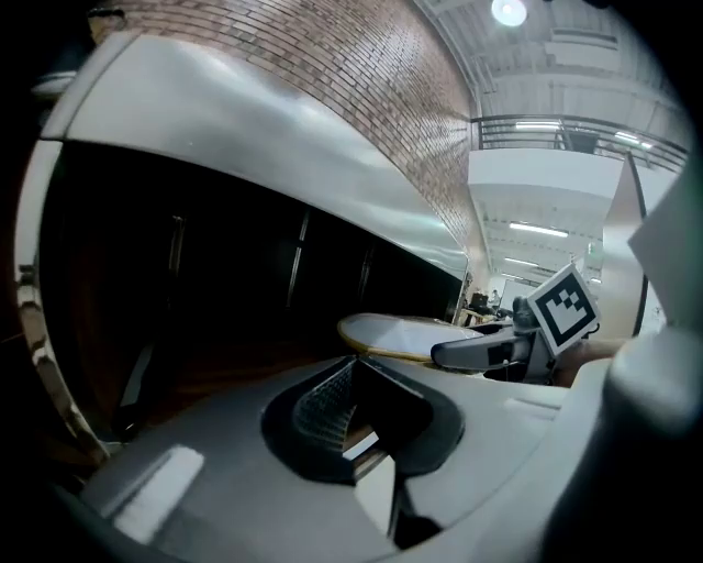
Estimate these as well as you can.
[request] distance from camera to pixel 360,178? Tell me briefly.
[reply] From the viewpoint of this photo, pixel 360,178 is 5.0 in away.
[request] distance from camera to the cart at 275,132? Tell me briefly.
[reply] From the viewpoint of this photo, the cart at 275,132 is 3.0 in away.
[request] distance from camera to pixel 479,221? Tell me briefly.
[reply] From the viewpoint of this photo, pixel 479,221 is 108.2 in away.
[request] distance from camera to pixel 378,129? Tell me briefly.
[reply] From the viewpoint of this photo, pixel 378,129 is 29.1 in away.
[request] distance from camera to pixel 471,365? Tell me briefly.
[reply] From the viewpoint of this photo, pixel 471,365 is 5.2 in away.
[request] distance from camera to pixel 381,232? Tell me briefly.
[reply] From the viewpoint of this photo, pixel 381,232 is 6.4 in away.
